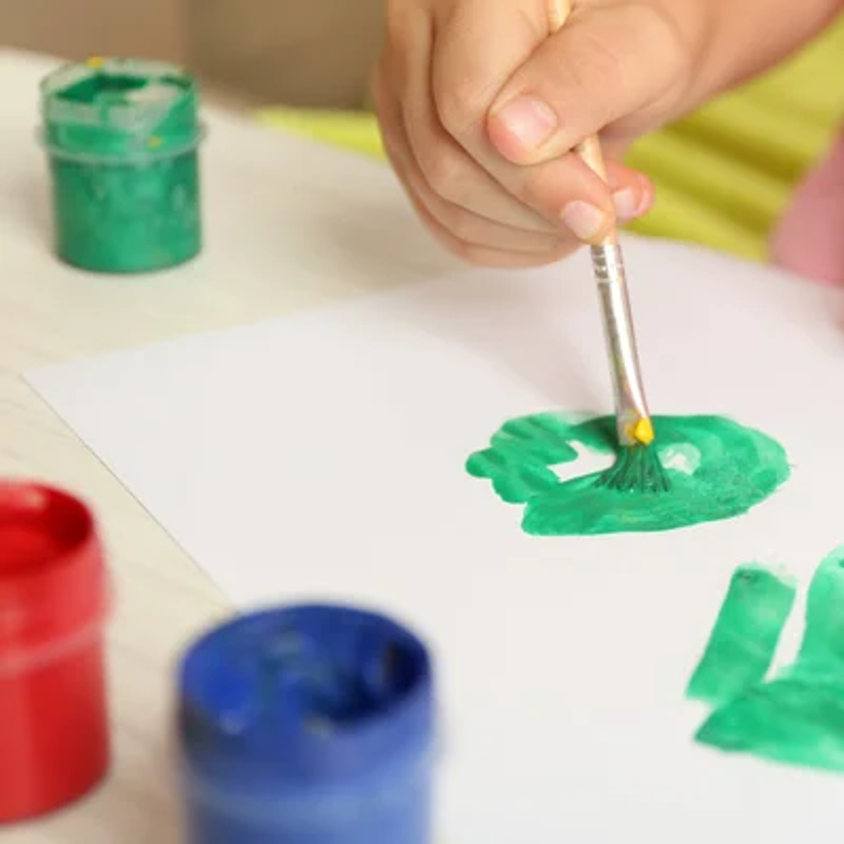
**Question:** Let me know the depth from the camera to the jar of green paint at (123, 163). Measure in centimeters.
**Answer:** Around 47.8 centimeters.

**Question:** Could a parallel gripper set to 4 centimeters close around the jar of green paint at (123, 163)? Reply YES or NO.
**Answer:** YES.

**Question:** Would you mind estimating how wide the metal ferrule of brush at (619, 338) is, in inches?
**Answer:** Around 0.2 inches.

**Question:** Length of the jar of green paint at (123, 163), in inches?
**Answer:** Around 1.6 inches.

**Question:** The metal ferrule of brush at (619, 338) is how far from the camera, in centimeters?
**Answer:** Around 43.4 centimeters.

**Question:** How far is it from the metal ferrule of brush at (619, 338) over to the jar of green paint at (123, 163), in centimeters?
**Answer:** Around 11.1 centimeters.

